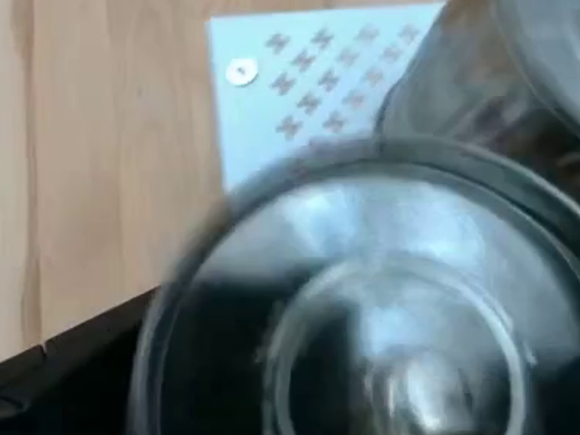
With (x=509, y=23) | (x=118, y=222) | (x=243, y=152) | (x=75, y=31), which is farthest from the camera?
(x=75, y=31)

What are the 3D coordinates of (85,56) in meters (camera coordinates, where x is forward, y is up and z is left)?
(0.313, 0.100, 0.126)

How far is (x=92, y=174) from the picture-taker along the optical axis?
298 mm

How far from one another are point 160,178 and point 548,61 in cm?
24.8

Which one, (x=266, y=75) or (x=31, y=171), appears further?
(x=31, y=171)

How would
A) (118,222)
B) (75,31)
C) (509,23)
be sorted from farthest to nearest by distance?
1. (75,31)
2. (118,222)
3. (509,23)

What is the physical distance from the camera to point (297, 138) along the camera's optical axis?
0.535 feet

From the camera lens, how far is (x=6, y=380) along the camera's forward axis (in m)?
0.066

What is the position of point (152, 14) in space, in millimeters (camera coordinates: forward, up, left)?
(322, 130, 88)

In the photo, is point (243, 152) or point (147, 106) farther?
point (147, 106)

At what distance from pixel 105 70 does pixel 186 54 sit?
5.0 cm

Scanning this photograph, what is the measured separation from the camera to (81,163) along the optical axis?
299mm

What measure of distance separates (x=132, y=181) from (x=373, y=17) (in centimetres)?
18.0

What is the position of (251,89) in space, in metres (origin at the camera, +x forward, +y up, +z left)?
(0.166, 0.042, 0.013)

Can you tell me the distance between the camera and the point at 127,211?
294 millimetres

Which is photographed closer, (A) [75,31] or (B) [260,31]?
(B) [260,31]

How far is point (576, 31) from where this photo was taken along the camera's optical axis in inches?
3.32

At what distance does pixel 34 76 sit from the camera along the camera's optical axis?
12.15 inches

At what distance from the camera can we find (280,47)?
170 mm

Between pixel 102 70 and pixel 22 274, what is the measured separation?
0.427 feet

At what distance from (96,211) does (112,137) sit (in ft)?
0.151

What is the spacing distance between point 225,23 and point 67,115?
17.4 centimetres

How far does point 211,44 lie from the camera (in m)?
0.170
